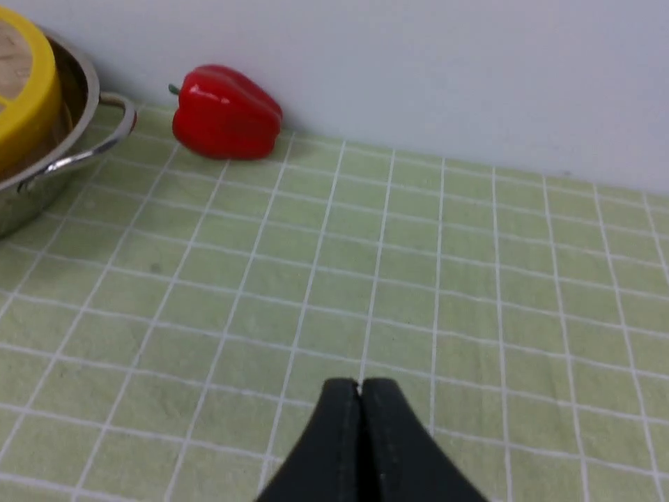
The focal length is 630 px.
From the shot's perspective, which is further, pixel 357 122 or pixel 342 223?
pixel 357 122

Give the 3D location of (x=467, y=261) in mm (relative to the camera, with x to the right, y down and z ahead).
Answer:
(106, 9, 504)

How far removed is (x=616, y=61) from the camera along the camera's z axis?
513mm

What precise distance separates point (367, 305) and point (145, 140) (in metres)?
0.257

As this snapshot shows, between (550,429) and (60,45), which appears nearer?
(550,429)

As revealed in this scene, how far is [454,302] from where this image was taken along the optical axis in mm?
471

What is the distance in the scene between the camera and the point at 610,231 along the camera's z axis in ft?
1.819

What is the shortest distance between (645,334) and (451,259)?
0.504 ft

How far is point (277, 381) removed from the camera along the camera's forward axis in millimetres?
404

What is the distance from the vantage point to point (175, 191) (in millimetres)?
520

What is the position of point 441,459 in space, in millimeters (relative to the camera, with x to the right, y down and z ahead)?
(15, 29, 86)

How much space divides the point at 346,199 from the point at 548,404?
0.759ft

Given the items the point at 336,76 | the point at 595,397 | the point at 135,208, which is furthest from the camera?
the point at 336,76

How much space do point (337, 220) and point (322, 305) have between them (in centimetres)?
9.3

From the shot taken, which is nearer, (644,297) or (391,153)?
(644,297)

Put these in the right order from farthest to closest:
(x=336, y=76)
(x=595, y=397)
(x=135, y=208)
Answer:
(x=336, y=76) → (x=135, y=208) → (x=595, y=397)

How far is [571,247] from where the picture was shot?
0.532 meters

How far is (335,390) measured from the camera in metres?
0.110

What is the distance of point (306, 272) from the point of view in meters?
0.474

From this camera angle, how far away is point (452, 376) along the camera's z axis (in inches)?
16.68

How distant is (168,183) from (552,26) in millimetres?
331

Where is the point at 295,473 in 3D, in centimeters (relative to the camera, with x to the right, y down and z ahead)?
(-0.5, 2.9, 8.3)
